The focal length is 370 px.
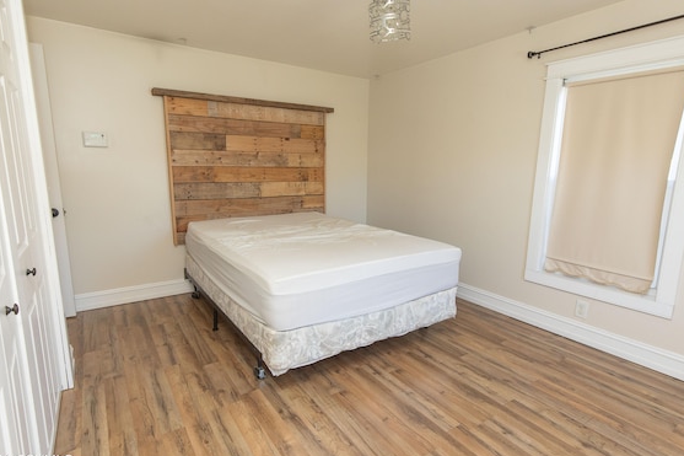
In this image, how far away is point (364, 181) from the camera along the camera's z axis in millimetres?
4705

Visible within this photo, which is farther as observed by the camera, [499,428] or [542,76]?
[542,76]

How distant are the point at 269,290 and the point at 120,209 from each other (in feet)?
7.04

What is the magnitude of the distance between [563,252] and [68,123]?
4.06 m

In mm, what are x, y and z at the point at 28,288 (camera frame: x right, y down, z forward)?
(-1278, 245, 1570)

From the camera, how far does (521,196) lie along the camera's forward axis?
2977mm

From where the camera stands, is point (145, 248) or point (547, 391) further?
point (145, 248)

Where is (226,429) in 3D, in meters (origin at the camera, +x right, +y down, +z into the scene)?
(-0.56, 0.98, 1.84)

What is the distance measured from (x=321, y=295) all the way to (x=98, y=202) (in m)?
2.36

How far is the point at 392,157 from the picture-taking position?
4268mm

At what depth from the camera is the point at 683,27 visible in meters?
2.04

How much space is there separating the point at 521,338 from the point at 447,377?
0.87m

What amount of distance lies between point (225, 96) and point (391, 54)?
65.4 inches

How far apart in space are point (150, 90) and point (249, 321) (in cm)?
238

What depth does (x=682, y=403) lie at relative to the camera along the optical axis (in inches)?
77.6

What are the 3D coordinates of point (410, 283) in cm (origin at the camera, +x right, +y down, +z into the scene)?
(46, 37, 243)

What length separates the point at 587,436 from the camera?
5.74 ft

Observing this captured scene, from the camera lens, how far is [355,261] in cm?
225

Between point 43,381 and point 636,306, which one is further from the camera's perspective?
point 636,306

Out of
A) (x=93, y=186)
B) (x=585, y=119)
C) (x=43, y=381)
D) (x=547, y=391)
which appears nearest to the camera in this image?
(x=43, y=381)

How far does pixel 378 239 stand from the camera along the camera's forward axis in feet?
9.27

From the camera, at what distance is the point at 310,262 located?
219 centimetres

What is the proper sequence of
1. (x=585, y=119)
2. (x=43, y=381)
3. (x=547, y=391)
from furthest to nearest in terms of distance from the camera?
(x=585, y=119) → (x=547, y=391) → (x=43, y=381)
